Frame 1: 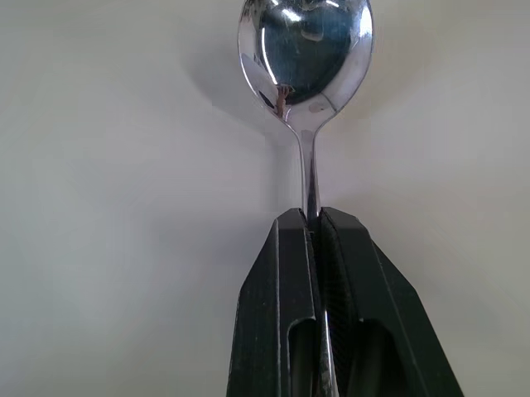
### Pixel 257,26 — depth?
Estimated at 10 centimeters.

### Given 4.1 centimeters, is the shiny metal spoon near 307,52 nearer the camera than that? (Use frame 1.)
no

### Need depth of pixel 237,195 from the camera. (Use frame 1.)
That's 11 centimeters.

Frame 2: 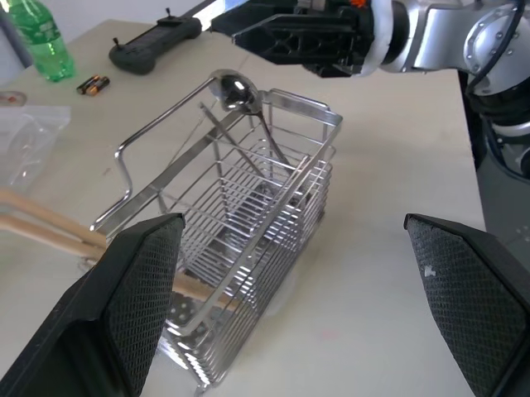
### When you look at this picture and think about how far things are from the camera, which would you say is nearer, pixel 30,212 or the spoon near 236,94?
Pixel 30,212 is nearer the lens.

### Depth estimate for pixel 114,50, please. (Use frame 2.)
60 centimeters, roughly.

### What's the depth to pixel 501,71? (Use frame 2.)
Its depth is about 24 centimeters.

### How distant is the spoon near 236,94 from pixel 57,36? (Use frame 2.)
48 centimeters or so.

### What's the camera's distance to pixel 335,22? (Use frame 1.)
10 centimeters.

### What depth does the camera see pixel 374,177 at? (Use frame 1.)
Roughly 11 centimeters from the viewpoint.

